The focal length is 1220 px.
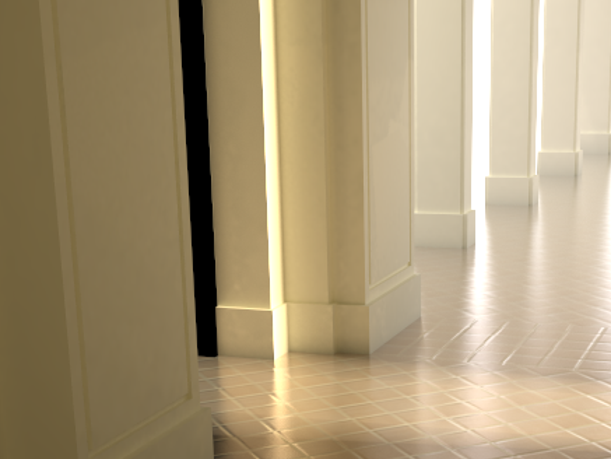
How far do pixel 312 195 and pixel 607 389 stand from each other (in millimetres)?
2919

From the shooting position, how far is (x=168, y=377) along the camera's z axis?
284 inches

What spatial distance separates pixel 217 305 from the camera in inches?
414

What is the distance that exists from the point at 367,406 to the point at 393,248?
243cm

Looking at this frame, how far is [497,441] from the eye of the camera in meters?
8.11

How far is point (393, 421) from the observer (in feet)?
28.2

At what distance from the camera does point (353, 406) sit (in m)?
8.98

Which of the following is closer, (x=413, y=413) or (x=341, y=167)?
(x=413, y=413)

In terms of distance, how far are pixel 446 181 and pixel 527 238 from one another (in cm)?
146

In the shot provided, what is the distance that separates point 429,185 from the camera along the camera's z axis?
15.5 m

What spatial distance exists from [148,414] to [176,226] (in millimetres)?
1128

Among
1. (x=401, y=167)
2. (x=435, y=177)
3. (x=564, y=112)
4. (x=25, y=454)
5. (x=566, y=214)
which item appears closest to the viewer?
(x=25, y=454)

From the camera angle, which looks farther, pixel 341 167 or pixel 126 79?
pixel 341 167

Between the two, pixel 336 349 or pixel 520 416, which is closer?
pixel 520 416

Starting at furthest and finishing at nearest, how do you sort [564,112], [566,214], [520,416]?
[564,112]
[566,214]
[520,416]

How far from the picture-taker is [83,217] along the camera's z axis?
6.34 m

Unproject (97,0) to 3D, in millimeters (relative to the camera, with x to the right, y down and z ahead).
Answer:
(-1062, -1151, 6437)

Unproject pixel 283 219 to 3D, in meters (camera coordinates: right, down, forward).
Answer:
(-0.19, -0.08, 10.51)

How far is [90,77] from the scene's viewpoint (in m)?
6.38

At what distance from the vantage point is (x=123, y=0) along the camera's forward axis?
6.68 meters

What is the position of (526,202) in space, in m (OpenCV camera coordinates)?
(3.38, -0.40, 18.95)

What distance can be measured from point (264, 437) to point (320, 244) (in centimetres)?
248

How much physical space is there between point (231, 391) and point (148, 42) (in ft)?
11.2
